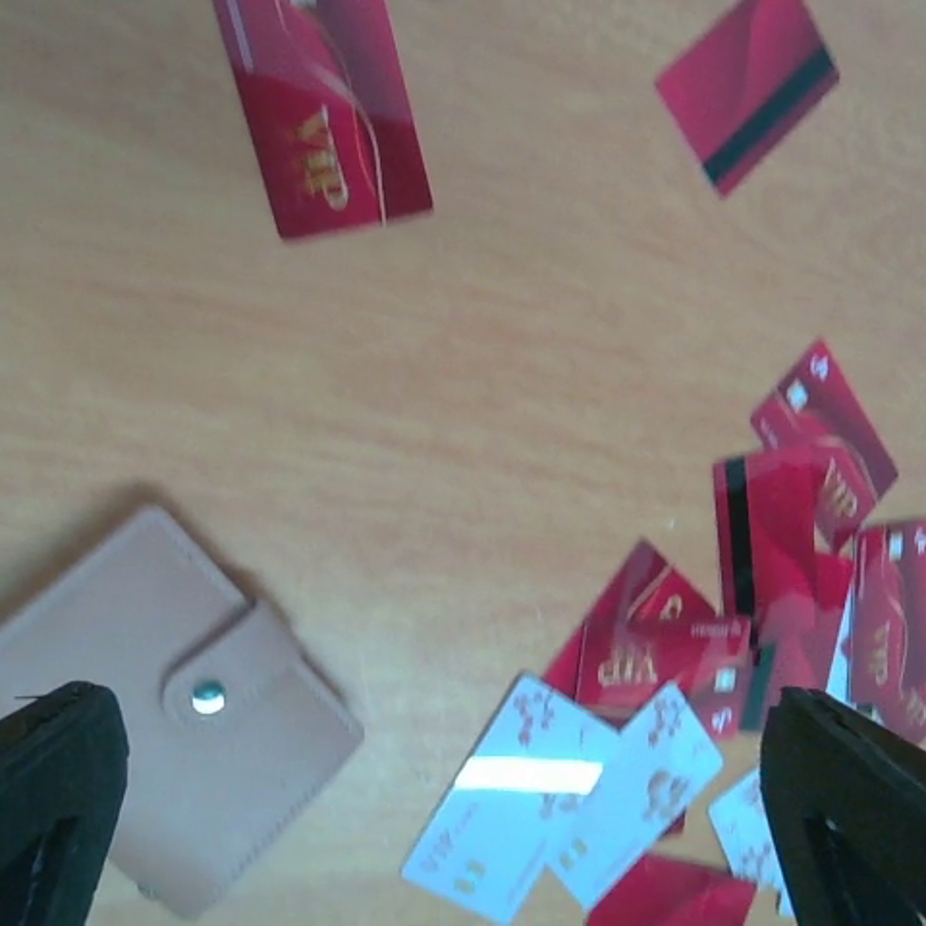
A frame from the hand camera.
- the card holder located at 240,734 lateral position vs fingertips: Left 6.2 centimeters
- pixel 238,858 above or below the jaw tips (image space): Below
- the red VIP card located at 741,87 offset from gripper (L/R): Right 11.6 centimeters
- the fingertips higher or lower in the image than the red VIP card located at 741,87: Lower
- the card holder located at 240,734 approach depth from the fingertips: 9.6 centimeters
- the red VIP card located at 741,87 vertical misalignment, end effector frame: Up 7.4 centimeters
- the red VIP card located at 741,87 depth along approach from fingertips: 26.2 centimeters
